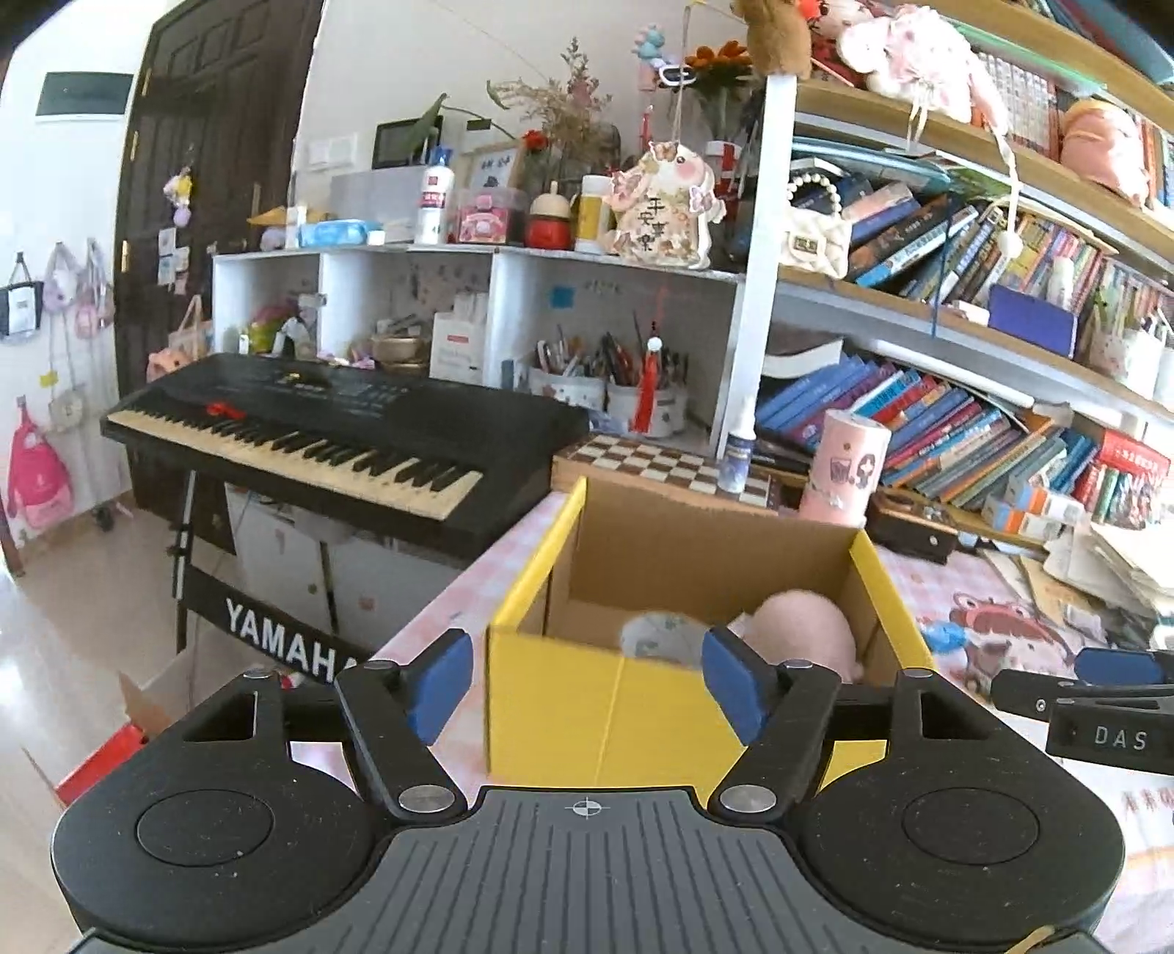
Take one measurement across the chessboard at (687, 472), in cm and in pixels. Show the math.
True size ~ 27.8 cm
Edge pixels: (565, 449), (782, 490)
Size in the image = sqrt((782 - 565)**2 + (490 - 449)**2) = 221 px
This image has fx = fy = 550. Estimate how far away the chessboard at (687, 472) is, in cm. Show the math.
Depth = focal length * true size / size in the image = 550 * 27.8 / 221 = 69.2 cm
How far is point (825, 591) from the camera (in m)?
0.412
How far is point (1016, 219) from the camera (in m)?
0.544
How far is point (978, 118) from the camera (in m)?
0.464
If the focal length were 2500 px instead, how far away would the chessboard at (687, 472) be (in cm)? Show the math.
Depth = focal length * true size / size in the image = 2500 * 27.8 / 221 = 314.5 cm
